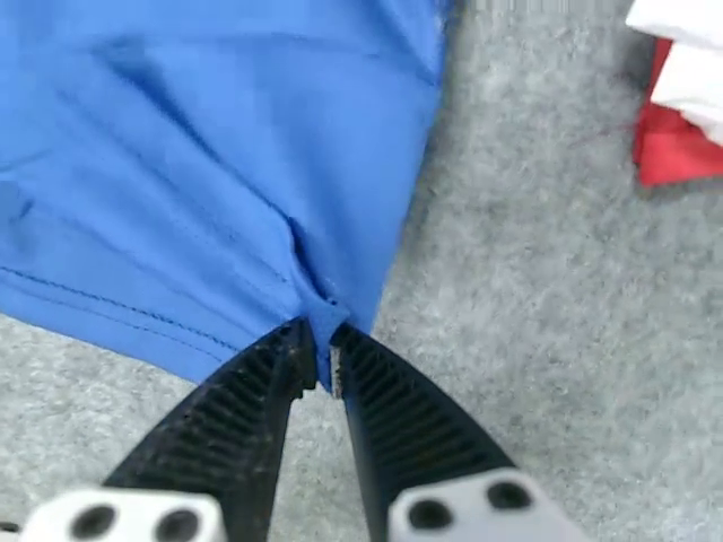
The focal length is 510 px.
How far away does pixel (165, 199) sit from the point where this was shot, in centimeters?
~15.3cm
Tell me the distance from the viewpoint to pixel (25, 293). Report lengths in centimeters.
~16.1cm
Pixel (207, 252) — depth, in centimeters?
~15.6cm
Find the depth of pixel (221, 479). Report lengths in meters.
~0.083m
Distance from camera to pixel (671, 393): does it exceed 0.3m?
no
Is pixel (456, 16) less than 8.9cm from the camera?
no
